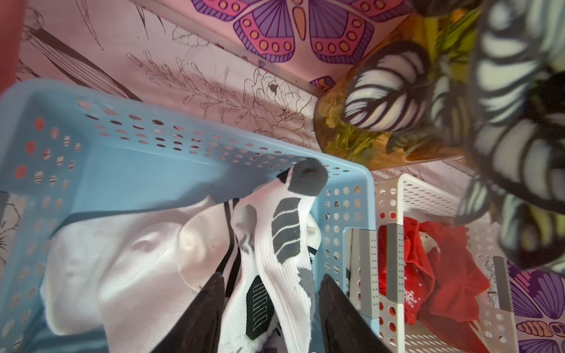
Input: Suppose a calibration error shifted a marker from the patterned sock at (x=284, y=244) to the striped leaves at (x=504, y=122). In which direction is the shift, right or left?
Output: right
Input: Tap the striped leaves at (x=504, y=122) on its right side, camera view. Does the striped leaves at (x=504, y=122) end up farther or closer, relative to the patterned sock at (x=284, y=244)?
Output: closer
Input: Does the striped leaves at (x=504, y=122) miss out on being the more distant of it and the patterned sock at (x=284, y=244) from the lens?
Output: yes
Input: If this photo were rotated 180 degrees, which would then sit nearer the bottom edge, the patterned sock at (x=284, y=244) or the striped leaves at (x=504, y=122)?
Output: the striped leaves
